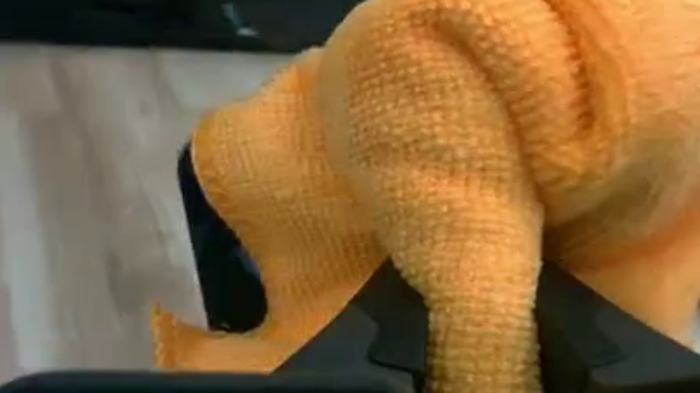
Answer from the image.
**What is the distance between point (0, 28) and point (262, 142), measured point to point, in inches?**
18.5 inches

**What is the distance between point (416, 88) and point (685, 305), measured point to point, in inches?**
2.3 inches

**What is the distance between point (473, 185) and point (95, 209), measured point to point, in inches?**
13.2 inches

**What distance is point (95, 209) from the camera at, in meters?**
0.364 meters

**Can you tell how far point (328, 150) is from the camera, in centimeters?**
9.5 centimeters

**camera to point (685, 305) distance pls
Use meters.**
0.091 meters

